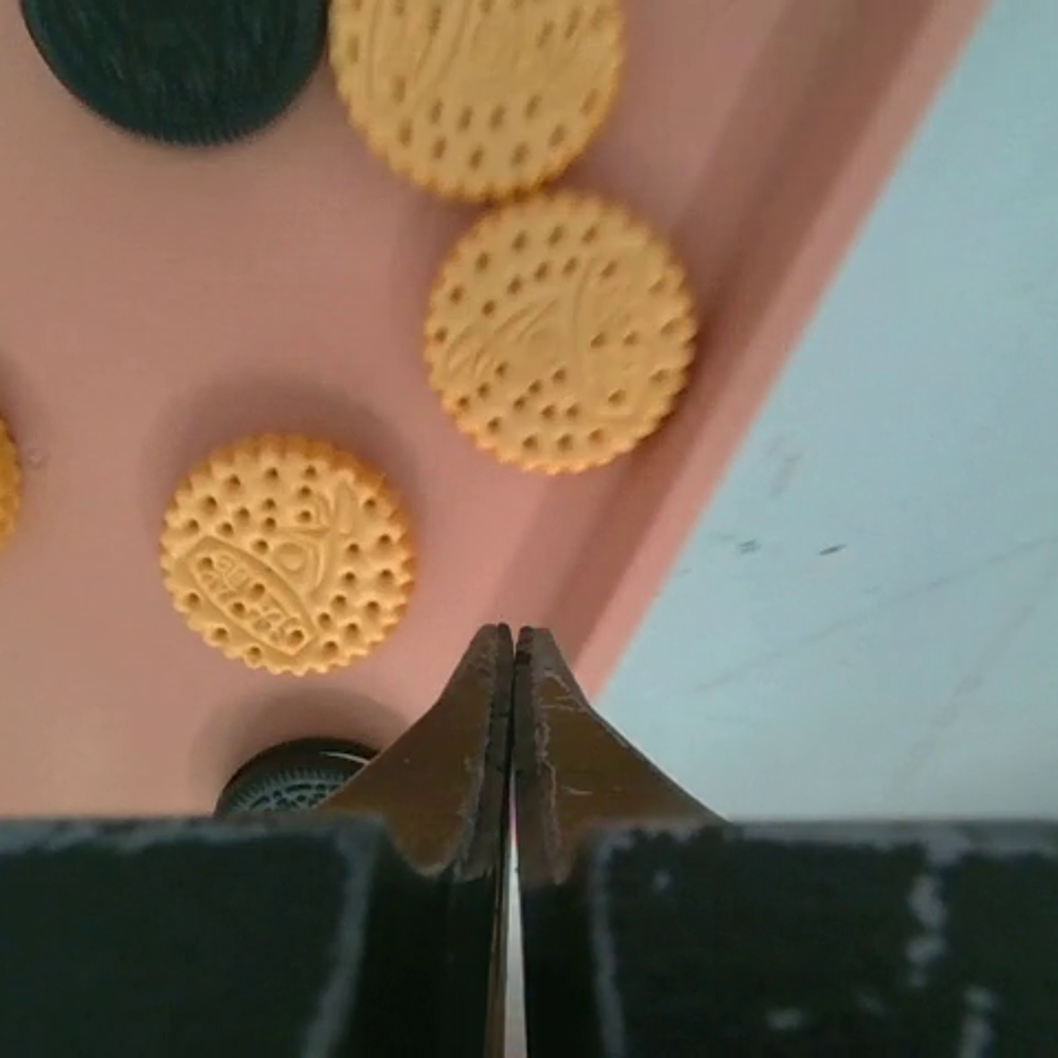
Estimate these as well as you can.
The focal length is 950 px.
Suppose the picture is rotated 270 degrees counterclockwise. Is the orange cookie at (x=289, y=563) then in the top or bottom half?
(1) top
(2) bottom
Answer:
(1) top
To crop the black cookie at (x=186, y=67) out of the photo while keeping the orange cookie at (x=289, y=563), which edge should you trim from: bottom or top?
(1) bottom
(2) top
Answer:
(2) top
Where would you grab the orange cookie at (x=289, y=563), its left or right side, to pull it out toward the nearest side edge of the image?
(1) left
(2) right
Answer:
(1) left
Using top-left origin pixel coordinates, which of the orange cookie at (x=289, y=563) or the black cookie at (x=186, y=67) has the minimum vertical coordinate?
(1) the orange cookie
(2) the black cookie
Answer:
(2) the black cookie
